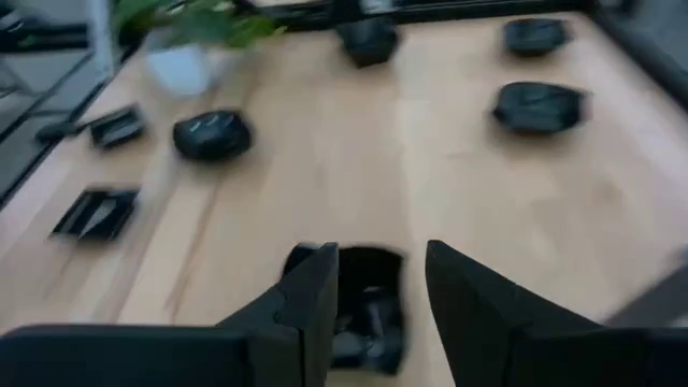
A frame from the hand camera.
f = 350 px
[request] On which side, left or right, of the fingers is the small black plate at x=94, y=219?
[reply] left
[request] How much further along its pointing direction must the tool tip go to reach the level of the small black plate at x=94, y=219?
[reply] about 19.9 centimeters
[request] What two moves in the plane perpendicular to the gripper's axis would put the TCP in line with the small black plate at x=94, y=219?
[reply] left 24.8 centimeters and down 8.0 centimeters
